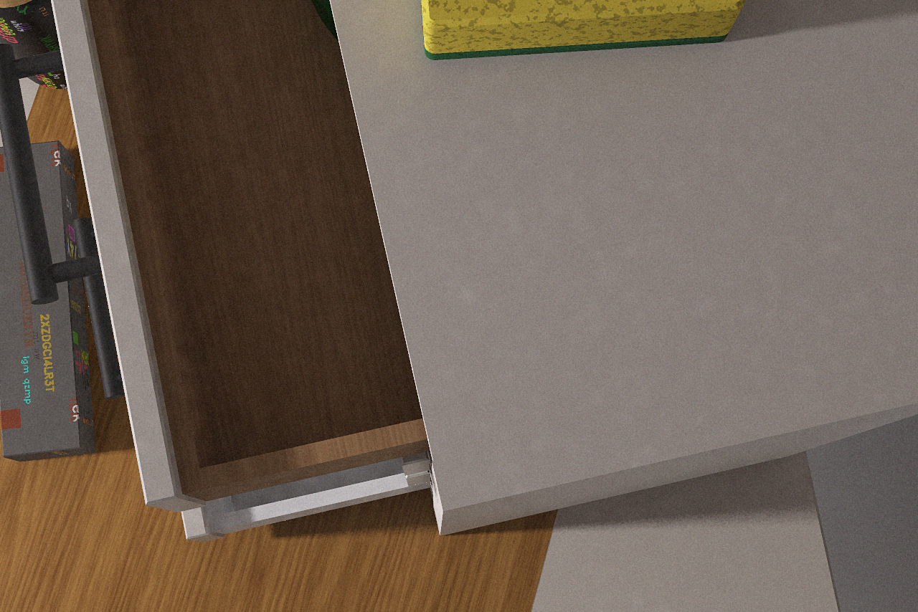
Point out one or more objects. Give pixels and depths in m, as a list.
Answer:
- box [45, 332]: 0.859 m

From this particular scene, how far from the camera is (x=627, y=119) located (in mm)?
537

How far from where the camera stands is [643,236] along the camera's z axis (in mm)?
529

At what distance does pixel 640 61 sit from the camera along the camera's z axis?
541mm

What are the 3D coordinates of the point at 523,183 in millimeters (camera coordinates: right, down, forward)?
(24, -45, 532)

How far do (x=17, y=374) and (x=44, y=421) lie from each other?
33mm

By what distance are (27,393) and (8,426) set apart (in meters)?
0.022

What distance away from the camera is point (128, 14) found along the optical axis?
63.0 centimetres

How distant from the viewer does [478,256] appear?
0.527 meters

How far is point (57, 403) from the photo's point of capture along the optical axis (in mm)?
852

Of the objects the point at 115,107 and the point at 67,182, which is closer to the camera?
the point at 115,107

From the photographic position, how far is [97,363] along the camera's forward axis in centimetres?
89.4

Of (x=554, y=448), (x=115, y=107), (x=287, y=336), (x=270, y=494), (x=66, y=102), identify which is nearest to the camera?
(x=554, y=448)

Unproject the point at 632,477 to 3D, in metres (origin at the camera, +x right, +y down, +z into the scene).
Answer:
(0.074, 0.073, 0.619)

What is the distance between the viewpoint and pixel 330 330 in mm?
608

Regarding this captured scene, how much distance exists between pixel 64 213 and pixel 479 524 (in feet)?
1.026

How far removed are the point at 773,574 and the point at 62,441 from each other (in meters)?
0.431

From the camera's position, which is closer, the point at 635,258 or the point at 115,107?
the point at 635,258
